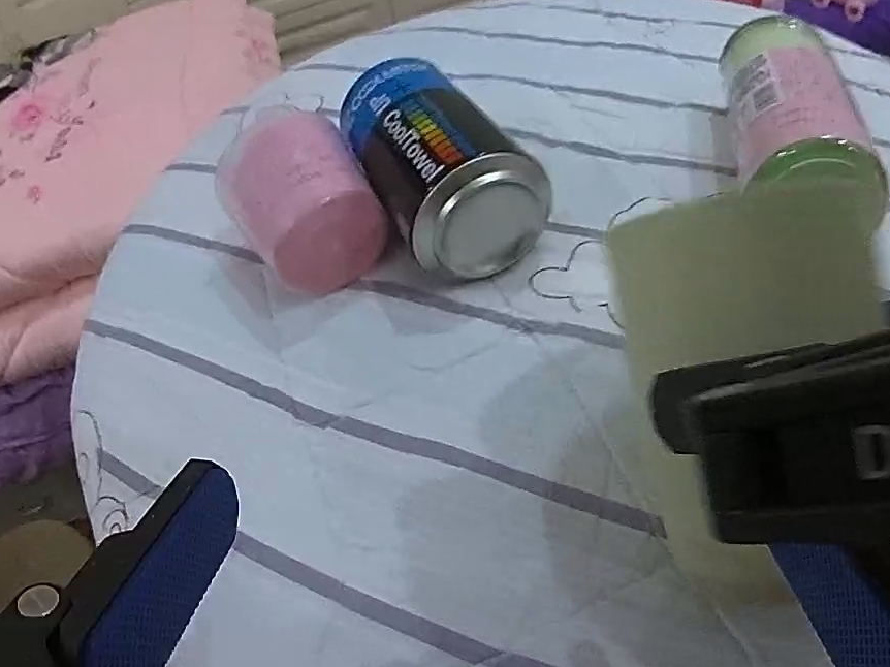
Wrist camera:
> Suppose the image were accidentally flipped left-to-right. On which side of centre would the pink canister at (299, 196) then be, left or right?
right
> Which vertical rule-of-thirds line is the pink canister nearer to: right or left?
left
